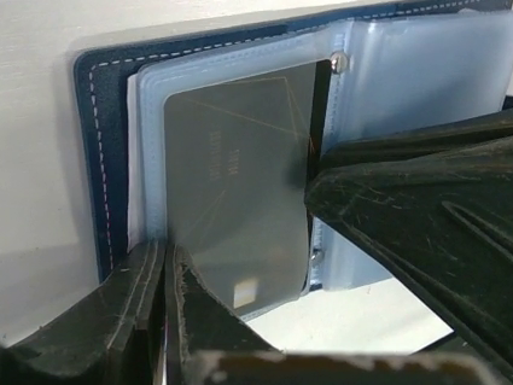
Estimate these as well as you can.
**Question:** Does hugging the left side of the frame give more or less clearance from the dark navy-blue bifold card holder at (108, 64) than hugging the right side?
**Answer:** Less

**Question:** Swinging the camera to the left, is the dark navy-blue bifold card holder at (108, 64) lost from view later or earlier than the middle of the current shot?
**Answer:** Later

